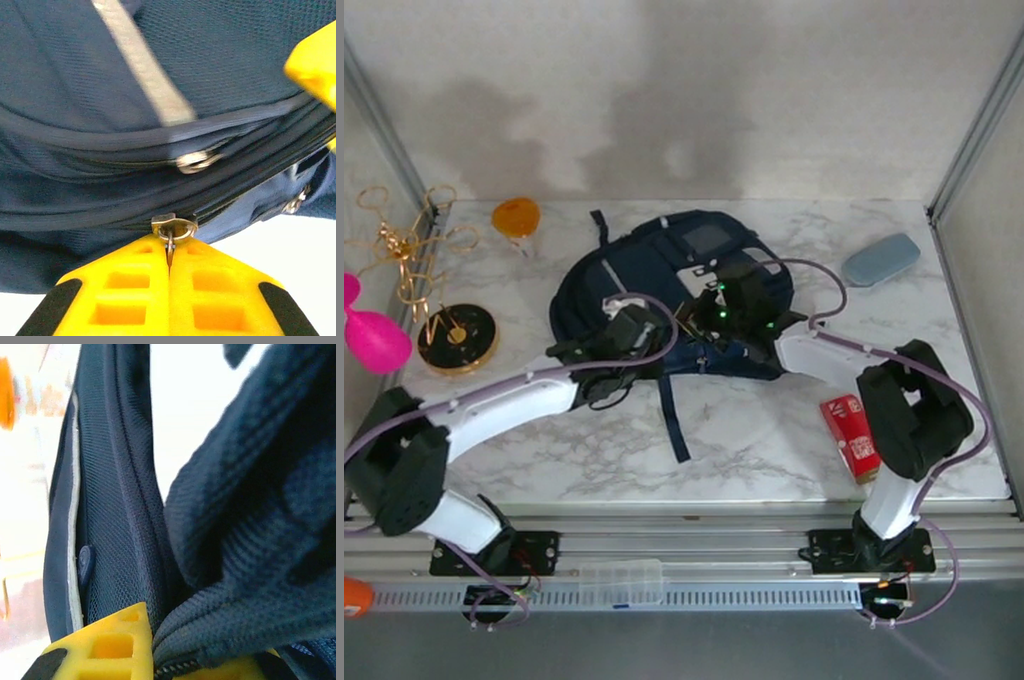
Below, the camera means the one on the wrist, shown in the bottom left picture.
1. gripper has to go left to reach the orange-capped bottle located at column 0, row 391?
Yes
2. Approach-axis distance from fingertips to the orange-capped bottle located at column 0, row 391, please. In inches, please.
About 12.9in
